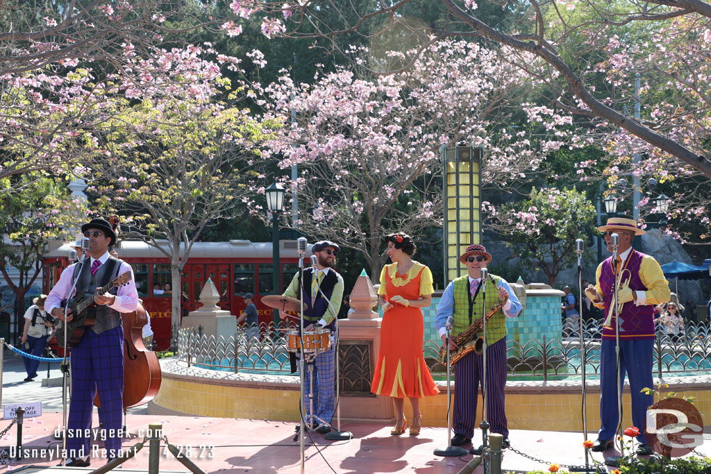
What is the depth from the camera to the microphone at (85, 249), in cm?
631.2
